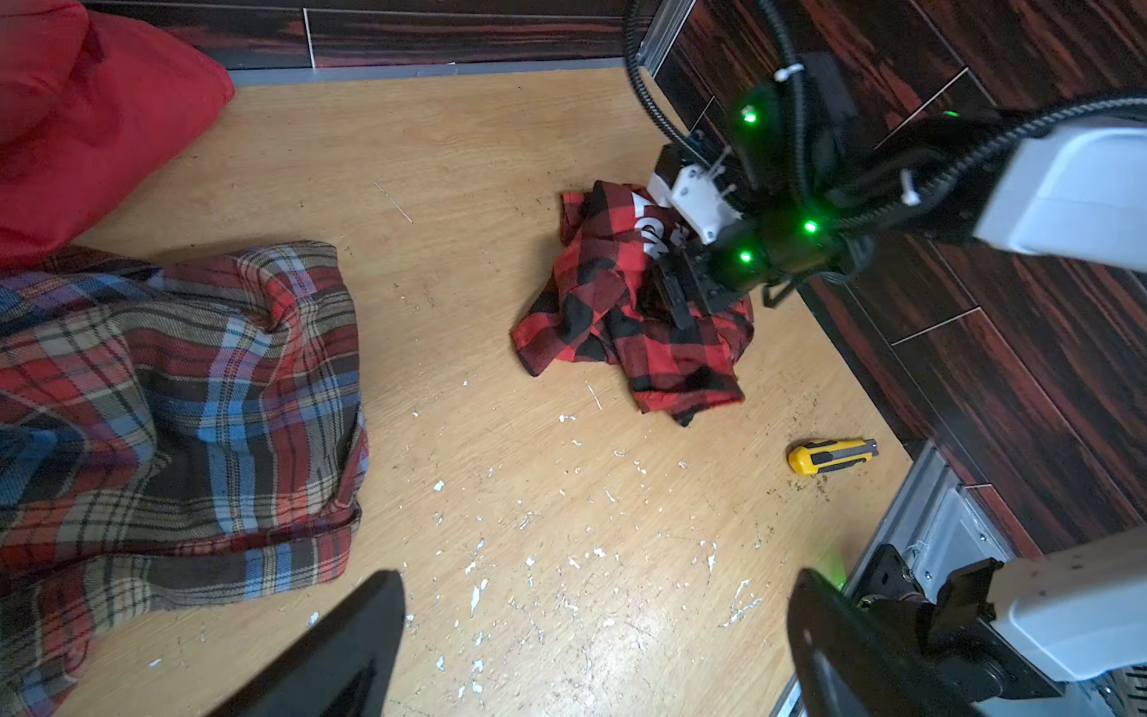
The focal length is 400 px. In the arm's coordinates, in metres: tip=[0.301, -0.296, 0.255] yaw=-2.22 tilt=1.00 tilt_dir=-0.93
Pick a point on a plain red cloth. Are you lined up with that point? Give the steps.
Plain red cloth: pixel (109, 93)
Where the gripper would land if lowered vertically: (446, 586)
Error right in the picture ~ -0.252 m
Error up in the picture ~ 0.262 m
Picture right, in the arm's axes = (cos(yaw), sin(yaw)) = (cos(-2.22), sin(-2.22)) = (-0.605, -0.797)
Picture up, in the arm's axes = (-sin(yaw), cos(yaw)) = (0.797, -0.605)
Move = error right * picture right + error up * picture up = -0.252 * (-0.605, -0.797) + 0.262 * (0.797, -0.605) = (0.361, 0.042) m
New position = tip + move = (0.301, -0.296) + (0.361, 0.042) = (0.662, -0.254) m
Length of the move = sqrt(0.361**2 + 0.042**2) = 0.363 m
Lined up (within 0.02 m)? 0.363 >= 0.02, so no
